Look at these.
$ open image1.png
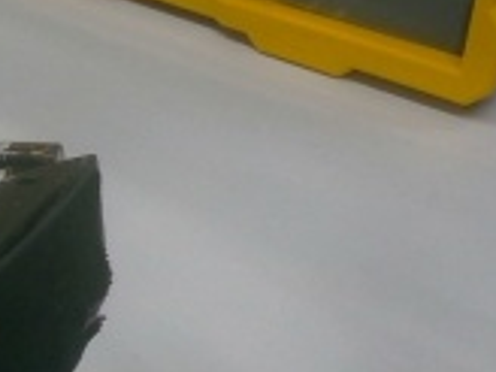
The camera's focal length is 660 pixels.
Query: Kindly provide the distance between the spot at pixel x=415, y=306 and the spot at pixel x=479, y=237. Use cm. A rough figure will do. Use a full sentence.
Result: A string stretched from the spot at pixel x=415, y=306 to the spot at pixel x=479, y=237 would measure 4 cm.
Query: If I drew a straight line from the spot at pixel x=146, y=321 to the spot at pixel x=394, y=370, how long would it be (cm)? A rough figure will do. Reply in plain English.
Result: Straight-line distance, the spot at pixel x=146, y=321 to the spot at pixel x=394, y=370: 8 cm.
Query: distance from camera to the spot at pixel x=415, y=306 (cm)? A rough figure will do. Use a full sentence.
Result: In this image, the depth of the spot at pixel x=415, y=306 is roughly 22 cm.
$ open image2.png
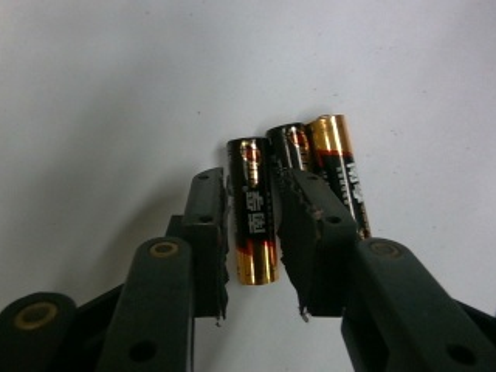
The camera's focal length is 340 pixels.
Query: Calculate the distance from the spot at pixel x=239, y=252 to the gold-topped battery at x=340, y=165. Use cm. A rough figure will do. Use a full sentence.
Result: The estimated distance from the gold-topped battery at x=340, y=165 to the spot at pixel x=239, y=252 is 4 cm.
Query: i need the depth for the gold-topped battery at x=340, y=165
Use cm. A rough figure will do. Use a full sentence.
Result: From the lens, the gold-topped battery at x=340, y=165 is about 11 cm away.
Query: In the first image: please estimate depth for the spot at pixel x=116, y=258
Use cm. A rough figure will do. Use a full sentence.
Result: Along the camera's viewing axis, the spot at pixel x=116, y=258 is 23 cm out.
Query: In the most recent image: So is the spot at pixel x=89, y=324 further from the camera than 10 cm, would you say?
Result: nope
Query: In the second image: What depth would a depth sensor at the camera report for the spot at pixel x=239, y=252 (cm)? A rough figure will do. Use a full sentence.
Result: The distance between the lens and the spot at pixel x=239, y=252 is 11 cm.
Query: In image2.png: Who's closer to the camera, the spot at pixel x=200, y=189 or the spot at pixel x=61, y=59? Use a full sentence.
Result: In the depth comparison of the spot at pixel x=200, y=189 and the spot at pixel x=61, y=59, the closer one is the spot at pixel x=200, y=189.
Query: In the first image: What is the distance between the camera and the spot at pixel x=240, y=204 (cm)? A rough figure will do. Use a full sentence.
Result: The spot at pixel x=240, y=204 has a depth from the camera of 26 cm.
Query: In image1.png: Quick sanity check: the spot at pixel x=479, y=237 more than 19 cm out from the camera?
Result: yep
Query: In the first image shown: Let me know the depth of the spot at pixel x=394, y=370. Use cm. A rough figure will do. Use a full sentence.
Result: The spot at pixel x=394, y=370 is at a depth of 20 cm.
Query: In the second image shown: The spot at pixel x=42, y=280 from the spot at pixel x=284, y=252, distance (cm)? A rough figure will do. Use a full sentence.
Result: A straight line from the spot at pixel x=42, y=280 to the spot at pixel x=284, y=252 would be 9 cm long.
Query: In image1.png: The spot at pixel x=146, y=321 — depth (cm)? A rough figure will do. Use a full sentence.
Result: The photo places the spot at pixel x=146, y=321 at a depth of 21 cm.
